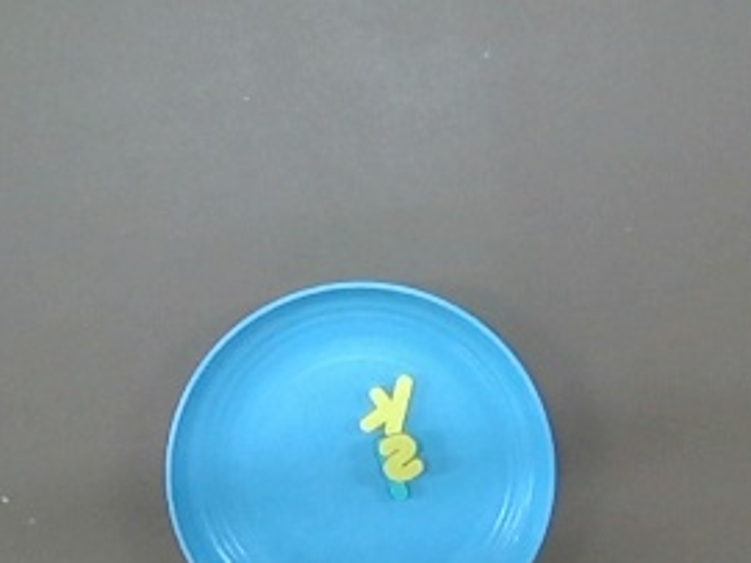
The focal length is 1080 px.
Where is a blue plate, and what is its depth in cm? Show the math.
Location: (295, 528)
Endpoints: (167, 472), (552, 472)
Size in the image = 552 - 167 = 385 px
True size ≈ 19.6 cm
Depth = focal length × true size / size in the image = 1080 × 19.6 / 385 = 55.0 cm
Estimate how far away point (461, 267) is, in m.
0.56
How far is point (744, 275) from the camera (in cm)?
56.9
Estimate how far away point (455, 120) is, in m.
0.56
